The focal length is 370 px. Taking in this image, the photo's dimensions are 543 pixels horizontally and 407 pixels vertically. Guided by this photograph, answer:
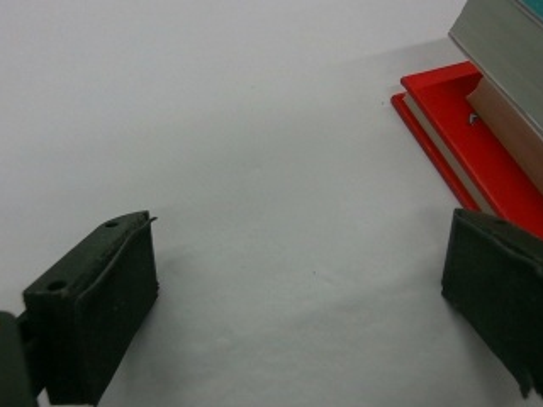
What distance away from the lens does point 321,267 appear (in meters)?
0.104

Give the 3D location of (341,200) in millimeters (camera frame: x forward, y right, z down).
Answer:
(114, 22, -1)

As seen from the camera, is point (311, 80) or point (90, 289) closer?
point (90, 289)

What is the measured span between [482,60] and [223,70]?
0.087m

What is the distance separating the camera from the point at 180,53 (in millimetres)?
145

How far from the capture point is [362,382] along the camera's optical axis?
0.090m

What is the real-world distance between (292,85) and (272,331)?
8.8 cm

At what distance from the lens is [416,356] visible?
0.304 feet

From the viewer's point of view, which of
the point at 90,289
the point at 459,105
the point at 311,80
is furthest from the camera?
the point at 311,80

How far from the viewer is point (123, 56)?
14.4cm

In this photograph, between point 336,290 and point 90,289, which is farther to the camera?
point 336,290

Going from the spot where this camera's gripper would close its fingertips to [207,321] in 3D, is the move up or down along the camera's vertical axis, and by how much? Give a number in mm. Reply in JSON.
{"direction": "down", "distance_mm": 24}

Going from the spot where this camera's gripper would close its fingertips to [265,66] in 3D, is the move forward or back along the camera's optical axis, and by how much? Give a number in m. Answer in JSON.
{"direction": "forward", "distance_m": 0.028}

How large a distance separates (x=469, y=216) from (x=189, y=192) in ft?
0.255

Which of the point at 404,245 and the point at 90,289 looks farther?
the point at 404,245

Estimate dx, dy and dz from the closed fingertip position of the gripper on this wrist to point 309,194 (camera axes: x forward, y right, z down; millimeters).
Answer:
(2, 2, -10)

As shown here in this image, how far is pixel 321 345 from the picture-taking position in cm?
9.4

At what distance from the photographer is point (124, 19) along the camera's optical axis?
0.155 m

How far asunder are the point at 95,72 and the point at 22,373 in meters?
0.121

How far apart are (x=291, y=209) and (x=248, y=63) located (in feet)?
0.215

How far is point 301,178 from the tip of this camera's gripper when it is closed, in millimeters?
16

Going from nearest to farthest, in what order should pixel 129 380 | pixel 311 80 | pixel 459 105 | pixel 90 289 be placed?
pixel 90 289 → pixel 129 380 → pixel 459 105 → pixel 311 80

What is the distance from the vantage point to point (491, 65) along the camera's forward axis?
0.324 ft

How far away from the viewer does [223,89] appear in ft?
0.447

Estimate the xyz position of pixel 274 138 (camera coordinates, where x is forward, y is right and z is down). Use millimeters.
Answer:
(125, 1, -22)

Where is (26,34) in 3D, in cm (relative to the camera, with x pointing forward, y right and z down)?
(15.0, -10.0, -6.9)

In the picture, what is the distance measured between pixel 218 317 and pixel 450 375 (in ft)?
0.197
